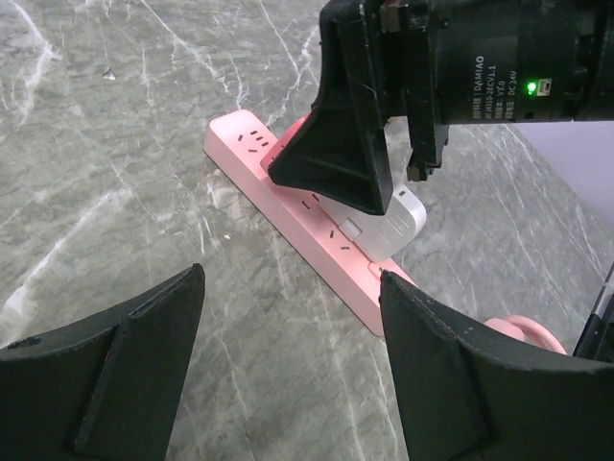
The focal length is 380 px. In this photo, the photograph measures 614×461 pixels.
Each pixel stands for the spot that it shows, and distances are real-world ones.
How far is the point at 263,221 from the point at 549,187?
49.6 cm

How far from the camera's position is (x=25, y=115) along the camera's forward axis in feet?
0.784

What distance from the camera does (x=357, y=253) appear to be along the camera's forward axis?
0.272 meters

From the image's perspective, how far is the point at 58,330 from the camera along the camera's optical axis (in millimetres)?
86

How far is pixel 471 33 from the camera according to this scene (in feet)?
0.495

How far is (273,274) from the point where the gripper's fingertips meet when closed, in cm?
11.6

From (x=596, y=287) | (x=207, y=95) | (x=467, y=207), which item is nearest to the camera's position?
(x=207, y=95)

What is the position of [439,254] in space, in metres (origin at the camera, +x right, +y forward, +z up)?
(0.128, 0.359, -0.021)

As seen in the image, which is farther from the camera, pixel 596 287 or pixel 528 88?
pixel 596 287

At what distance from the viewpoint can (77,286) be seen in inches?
7.94

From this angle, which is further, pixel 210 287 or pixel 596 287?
pixel 596 287

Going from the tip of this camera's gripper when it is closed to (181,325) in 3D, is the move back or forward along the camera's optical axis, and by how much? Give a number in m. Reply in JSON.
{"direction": "back", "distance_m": 0.024}

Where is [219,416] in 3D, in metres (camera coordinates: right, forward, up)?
(-0.047, 0.201, -0.099)

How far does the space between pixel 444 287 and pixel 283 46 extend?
0.314 meters

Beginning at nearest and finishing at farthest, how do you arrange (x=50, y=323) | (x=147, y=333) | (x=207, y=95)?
(x=147, y=333) < (x=50, y=323) < (x=207, y=95)

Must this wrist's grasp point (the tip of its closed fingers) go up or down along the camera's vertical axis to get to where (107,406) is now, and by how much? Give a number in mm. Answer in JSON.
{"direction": "down", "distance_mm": 19}

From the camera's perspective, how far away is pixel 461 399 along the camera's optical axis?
2.77 inches

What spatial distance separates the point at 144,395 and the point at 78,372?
0.105 ft

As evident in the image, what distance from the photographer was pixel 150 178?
0.257 metres

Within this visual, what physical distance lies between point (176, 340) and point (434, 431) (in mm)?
79

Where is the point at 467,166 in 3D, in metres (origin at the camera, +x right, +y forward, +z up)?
(0.208, 0.480, 0.085)

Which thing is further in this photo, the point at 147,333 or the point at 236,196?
the point at 236,196

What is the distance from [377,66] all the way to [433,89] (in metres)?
0.029

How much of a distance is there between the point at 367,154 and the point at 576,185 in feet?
2.050

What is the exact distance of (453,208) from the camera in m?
0.411

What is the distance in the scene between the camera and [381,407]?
247mm

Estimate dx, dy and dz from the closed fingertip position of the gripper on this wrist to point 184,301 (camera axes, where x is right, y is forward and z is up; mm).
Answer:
(-35, -21, -6)
